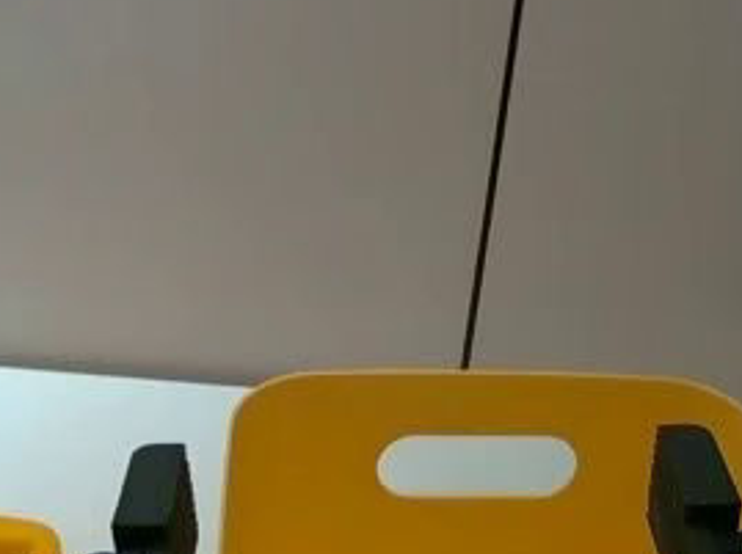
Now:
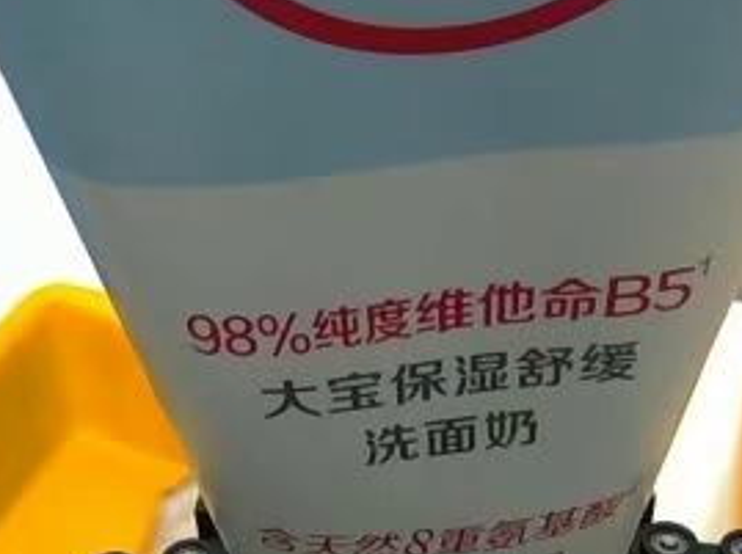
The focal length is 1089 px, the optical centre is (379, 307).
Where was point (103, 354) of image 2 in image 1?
out of view
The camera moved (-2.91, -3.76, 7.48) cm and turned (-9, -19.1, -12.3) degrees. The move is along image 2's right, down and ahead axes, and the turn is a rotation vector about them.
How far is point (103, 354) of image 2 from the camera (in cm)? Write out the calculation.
In image 1: out of view, so can't triangulate
Estimated depth ≈ 38.8 cm
